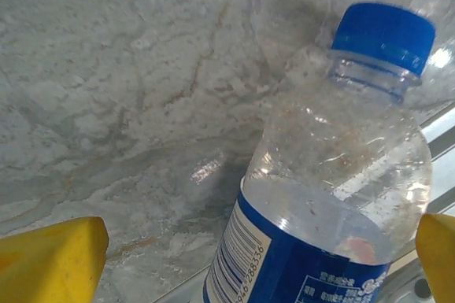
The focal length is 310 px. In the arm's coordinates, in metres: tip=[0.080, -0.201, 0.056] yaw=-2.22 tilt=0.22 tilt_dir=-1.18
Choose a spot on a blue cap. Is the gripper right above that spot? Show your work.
Blue cap: pixel (390, 34)
Spot straight below the gripper: (260, 233)
Offset right in the picture: about 0.043 m
Offset up in the picture: about 0.058 m
Picture right, in the arm's axes = (cos(yaw), sin(yaw)) = (cos(-2.22), sin(-2.22)) = (-0.605, -0.797)
Picture up, in the arm's axes = (-sin(yaw), cos(yaw)) = (0.797, -0.605)
Move = offset right * picture right + offset up * picture up = 0.043 * (-0.605, -0.797) + 0.058 * (0.797, -0.605) = (0.020, -0.069) m
Target = tip + move = (0.080, -0.201) + (0.020, -0.069) = (0.100, -0.270) m
Length of the move = sqrt(0.020^2 + (-0.069)^2) = 0.072 m
Lined up (within 0.02 m)? 0.072 >= 0.02, so no
